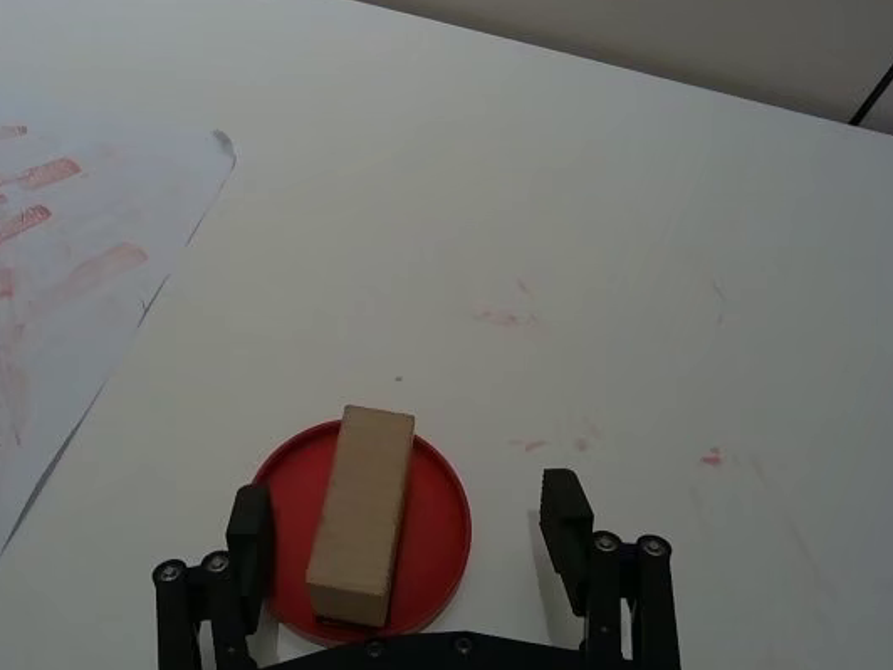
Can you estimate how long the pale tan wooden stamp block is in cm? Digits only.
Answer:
5.4
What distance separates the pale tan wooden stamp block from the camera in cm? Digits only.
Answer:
16.2
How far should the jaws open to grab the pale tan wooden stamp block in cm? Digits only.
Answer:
1.9
